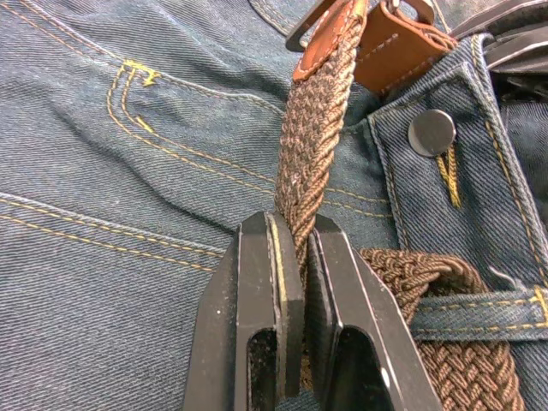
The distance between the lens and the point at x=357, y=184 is 0.130 meters.
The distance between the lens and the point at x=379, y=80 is 0.124 meters.
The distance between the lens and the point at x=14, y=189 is 0.100 meters.
